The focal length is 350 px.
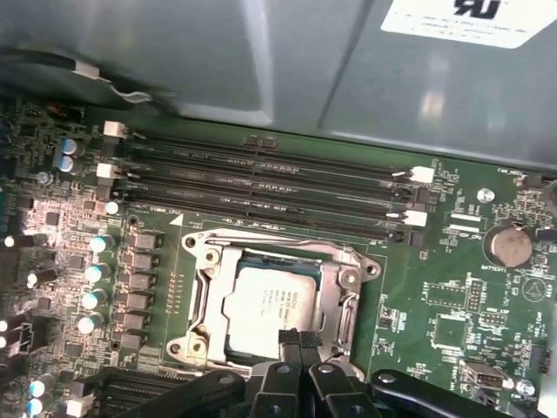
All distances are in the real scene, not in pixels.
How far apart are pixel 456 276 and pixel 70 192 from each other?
210 mm

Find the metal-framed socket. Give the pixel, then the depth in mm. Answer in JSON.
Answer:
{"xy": [202, 287], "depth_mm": 177}

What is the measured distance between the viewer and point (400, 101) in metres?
0.12

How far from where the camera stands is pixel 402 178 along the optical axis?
0.17 meters

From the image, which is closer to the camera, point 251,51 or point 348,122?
point 251,51

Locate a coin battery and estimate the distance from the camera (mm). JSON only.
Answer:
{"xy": [507, 246], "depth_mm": 173}

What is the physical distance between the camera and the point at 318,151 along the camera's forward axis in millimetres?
180

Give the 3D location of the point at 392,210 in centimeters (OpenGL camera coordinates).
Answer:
(5.8, 0.2, -17.4)

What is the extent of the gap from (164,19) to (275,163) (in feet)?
0.31

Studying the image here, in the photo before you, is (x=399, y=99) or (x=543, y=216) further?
(x=543, y=216)

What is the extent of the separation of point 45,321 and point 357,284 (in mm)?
166

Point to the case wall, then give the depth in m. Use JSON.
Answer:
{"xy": [261, 61], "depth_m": 0.107}

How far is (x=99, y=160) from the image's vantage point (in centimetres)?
16.6

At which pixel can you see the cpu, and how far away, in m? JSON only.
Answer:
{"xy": [268, 300], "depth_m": 0.173}

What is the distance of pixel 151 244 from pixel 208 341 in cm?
5.8

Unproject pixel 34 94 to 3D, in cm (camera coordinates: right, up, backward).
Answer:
(-12.7, 6.2, -17.6)

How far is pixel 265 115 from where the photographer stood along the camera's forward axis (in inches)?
6.59

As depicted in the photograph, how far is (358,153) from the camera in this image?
17.9cm

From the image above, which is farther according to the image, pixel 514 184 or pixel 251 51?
pixel 514 184

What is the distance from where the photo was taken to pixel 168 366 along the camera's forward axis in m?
0.18

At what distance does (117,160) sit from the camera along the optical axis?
0.17m
